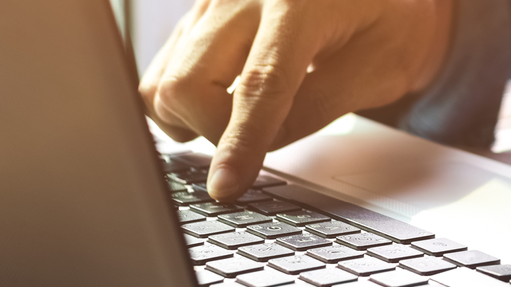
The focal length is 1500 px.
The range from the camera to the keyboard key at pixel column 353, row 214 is 72.3 cm.
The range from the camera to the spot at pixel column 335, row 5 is 84.4 cm.
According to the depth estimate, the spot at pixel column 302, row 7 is 82.0 cm from the camera.
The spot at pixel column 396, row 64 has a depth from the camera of 92.7 cm.
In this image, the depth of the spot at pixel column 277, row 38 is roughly 80.4 cm.
